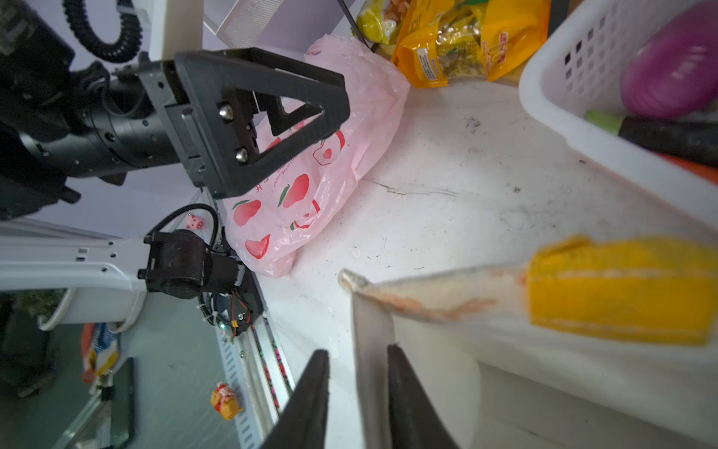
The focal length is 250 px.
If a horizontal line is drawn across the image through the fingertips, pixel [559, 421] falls below it.
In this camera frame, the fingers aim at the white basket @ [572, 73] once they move up.
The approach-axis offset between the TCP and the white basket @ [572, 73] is 7 in.
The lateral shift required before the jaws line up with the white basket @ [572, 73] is 7 in right.
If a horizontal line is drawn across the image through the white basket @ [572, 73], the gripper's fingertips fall below it.
